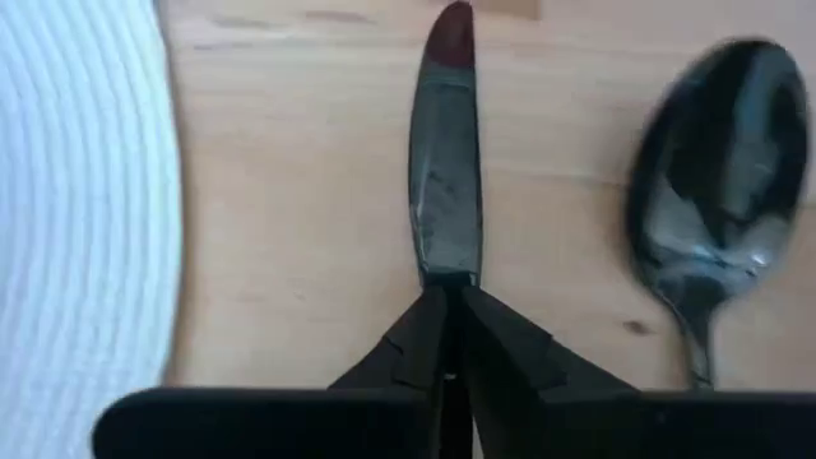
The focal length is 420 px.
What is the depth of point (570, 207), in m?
0.13
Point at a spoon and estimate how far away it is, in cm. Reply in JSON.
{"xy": [717, 191], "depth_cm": 11.0}
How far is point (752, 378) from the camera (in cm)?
11.6
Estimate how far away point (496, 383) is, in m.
0.07
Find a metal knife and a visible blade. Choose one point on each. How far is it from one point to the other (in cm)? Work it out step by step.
Metal knife: pixel (446, 167), depth: about 11.5 cm
Visible blade: pixel (446, 270), depth: about 11.2 cm
Gap in the image plane: about 2.8 cm
Depth gap = 11.5 - 11.2 = 0.3 cm
Distance = sqrt(gap in the image plane^2 + depth gap^2) = sqrt(2.8^2 + 0.3^2) = 2.8 cm
